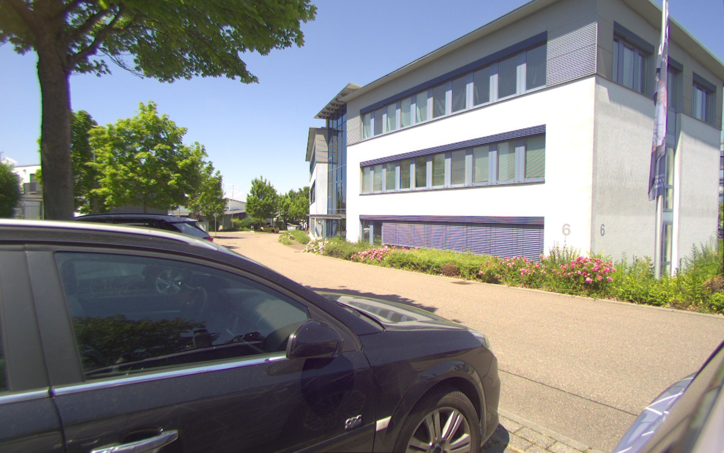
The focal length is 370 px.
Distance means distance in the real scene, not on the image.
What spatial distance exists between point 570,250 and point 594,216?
4.44 ft

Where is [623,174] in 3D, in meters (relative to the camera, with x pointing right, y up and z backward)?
(9.31, 1.60, -13.09)

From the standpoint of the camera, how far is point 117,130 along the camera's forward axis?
2094 centimetres

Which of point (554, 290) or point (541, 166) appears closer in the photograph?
point (554, 290)

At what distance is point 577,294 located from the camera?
344 inches

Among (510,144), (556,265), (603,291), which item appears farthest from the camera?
(510,144)

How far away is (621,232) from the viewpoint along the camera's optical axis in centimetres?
1315

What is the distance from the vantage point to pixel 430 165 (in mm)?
18595

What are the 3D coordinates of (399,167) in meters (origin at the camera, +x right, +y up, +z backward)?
(2.33, 2.90, -20.60)

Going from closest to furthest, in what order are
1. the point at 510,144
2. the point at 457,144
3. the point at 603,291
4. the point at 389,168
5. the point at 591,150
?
the point at 603,291 → the point at 591,150 → the point at 510,144 → the point at 457,144 → the point at 389,168

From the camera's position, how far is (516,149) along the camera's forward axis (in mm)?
14701

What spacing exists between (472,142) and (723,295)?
34.4 feet

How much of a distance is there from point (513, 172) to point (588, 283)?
674 centimetres

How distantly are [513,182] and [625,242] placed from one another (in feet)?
14.0

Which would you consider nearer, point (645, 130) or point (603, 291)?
point (603, 291)

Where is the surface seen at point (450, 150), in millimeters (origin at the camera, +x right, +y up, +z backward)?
(4340, 3248, -17494)

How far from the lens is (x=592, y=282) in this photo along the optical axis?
29.2 ft

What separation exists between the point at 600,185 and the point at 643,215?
3436 millimetres

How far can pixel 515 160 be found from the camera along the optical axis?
14.7 meters

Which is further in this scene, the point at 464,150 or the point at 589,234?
the point at 464,150

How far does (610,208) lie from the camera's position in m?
12.6

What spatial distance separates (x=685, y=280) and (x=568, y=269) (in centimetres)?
218

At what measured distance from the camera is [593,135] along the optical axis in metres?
12.1
